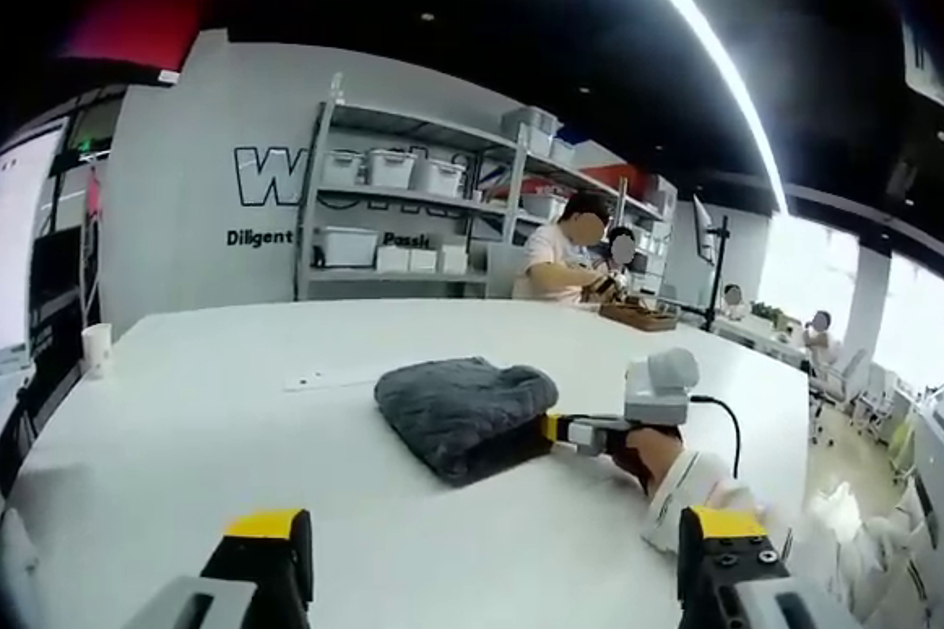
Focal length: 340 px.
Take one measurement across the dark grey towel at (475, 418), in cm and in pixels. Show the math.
Physical span: about 17.0 cm
Edges: (395, 429), (546, 410)
Span in the image = sqrt((546 - 395)^2 + (429 - 410)^2) = 152 px
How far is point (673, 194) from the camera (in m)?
4.662
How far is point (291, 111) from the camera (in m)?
1.713
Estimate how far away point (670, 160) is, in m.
3.853
